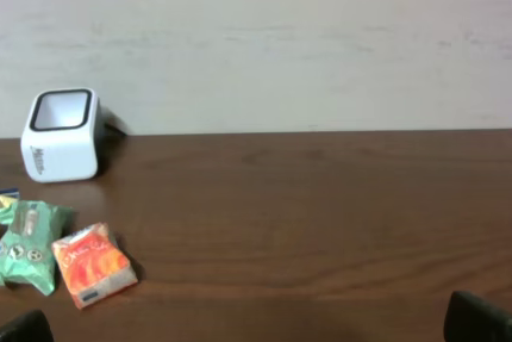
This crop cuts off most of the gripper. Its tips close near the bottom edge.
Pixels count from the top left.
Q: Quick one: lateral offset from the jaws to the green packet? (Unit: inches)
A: Left: 7.3 inches
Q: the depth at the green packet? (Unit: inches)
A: 12.8 inches
